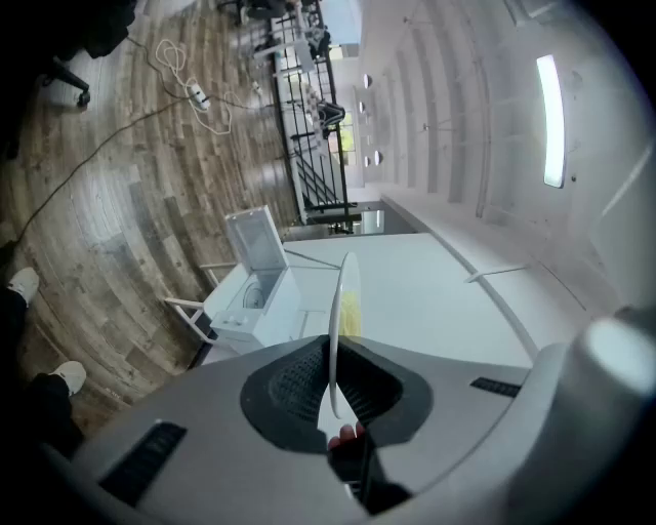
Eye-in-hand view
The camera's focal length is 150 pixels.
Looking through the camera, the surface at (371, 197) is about 5.01 metres away.
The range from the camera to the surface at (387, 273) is 1.25 metres.
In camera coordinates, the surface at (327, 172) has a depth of 2.97 metres.
